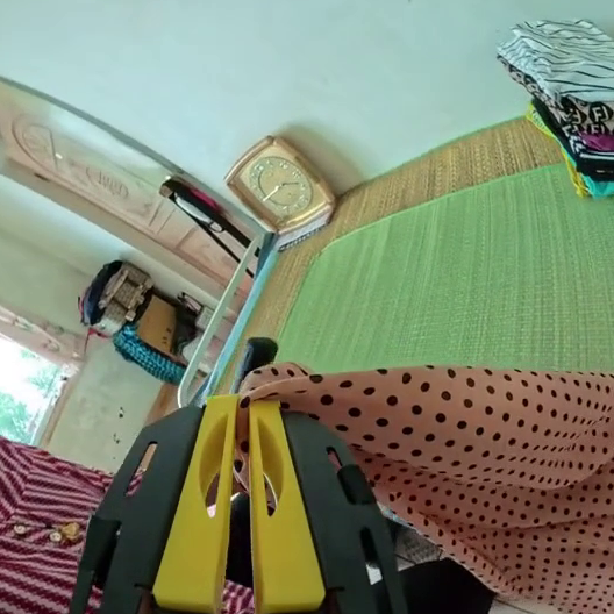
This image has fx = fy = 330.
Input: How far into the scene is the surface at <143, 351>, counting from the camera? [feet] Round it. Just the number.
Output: 8
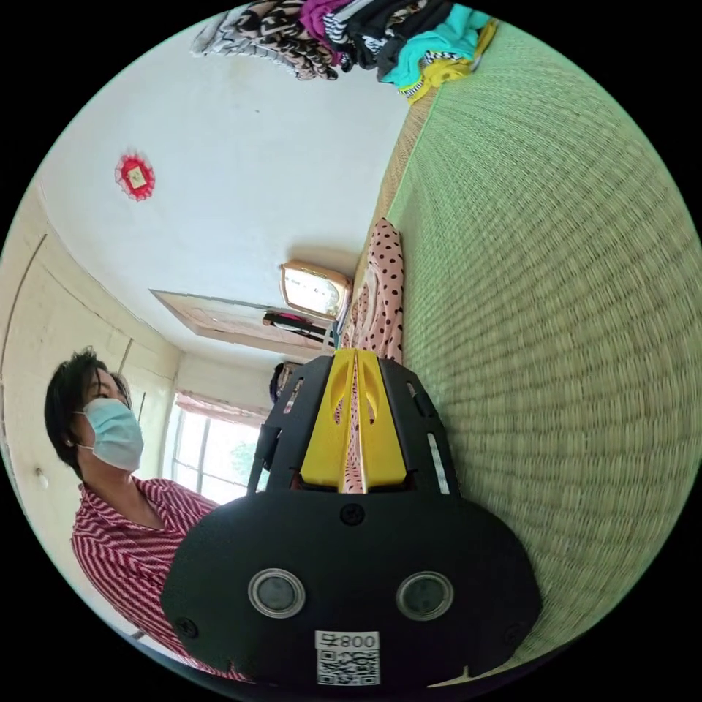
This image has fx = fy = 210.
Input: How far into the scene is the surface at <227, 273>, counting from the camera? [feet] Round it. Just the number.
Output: 4
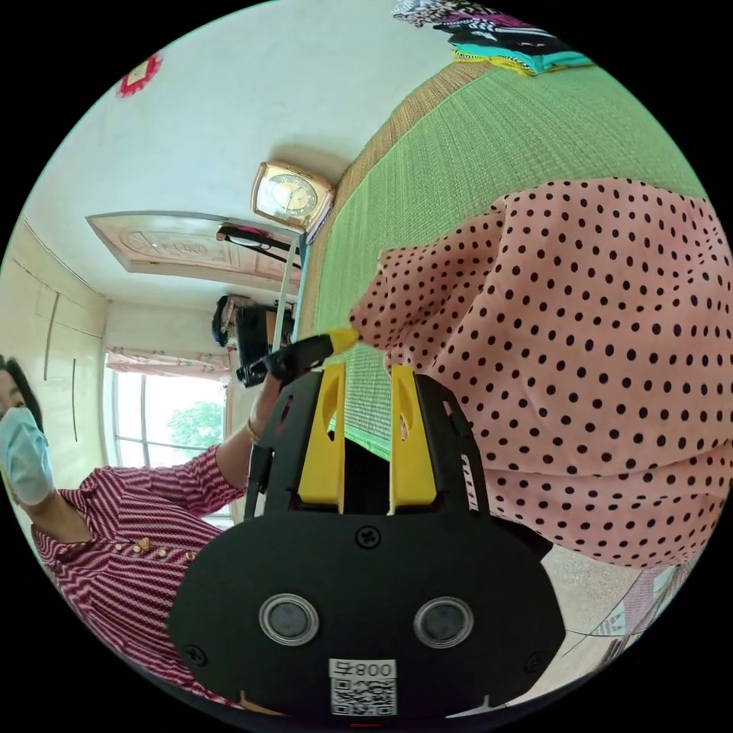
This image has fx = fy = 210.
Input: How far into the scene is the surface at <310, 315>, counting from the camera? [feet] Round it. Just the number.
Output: 3
